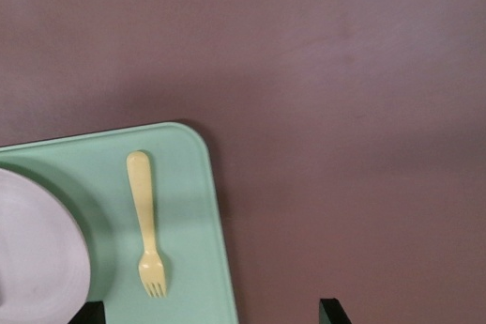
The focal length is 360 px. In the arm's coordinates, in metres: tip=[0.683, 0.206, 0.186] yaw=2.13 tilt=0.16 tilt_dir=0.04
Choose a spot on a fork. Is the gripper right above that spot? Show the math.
Fork: at (148, 232)
Where the gripper would land: (239, 183)
Gap right in the picture ≈ -0.092 m
Gap up in the picture ≈ -0.050 m
Picture right, in the arm's axes = (cos(yaw), sin(yaw)) = (cos(2.13), sin(2.13)) = (-0.531, 0.848)
Picture up, in the arm's axes = (-sin(yaw), cos(yaw)) = (-0.848, -0.531)
Move = gap right × picture right + gap up × picture up = -0.092 × (-0.531, 0.848) + (-0.050) × (-0.848, -0.531) = (0.091, -0.051) m
Target = tip + move = (0.683, 0.206) + (0.091, -0.051) = (0.774, 0.155) m
Distance to move = √(0.091² + (-0.051)²) = 0.104 m
Lined up (within 0.02 m)? 0.104 ≥ 0.02, so no
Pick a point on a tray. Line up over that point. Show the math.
Tray: at (192, 227)
Where the gripper would land: (239, 183)
Gap right in the picture ≈ -0.047 m
Gap up in the picture ≈ -0.045 m
Picture right, in the arm's axes = (cos(yaw), sin(yaw)) = (cos(2.13), sin(2.13)) = (-0.531, 0.848)
Picture up, in the arm's axes = (-sin(yaw), cos(yaw)) = (-0.848, -0.531)
Move = gap right × picture right + gap up × picture up = -0.047 × (-0.531, 0.848) + (-0.045) × (-0.848, -0.531) = (0.063, -0.016) m
Target = tip + move = (0.683, 0.206) + (0.063, -0.016) = (0.746, 0.190) m
Distance to move = √(0.063² + (-0.016)²) = 0.065 m
Lined up before moving (within 0.02 m)? 0.065 ≥ 0.02, so no
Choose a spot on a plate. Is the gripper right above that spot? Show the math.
Plate: at (19, 255)
Where the gripper would land: (239, 183)
Gap right in the picture ≈ -0.232 m
Gap up in the picture ≈ -0.078 m
Picture right, in the arm's axes = (cos(yaw), sin(yaw)) = (cos(2.13), sin(2.13)) = (-0.531, 0.848)
Picture up, in the arm's axes = (-sin(yaw), cos(yaw)) = (-0.848, -0.531)
Move = gap right × picture right + gap up × picture up = -0.232 × (-0.531, 0.848) + (-0.078) × (-0.848, -0.531) = (0.189, -0.155) m
Target = tip + move = (0.683, 0.206) + (0.189, -0.155) = (0.872, 0.051) m
Distance to move = √(0.189² + (-0.155)²) = 0.244 m
Lined up (within 0.02 m)? 0.244 ≥ 0.02, so no
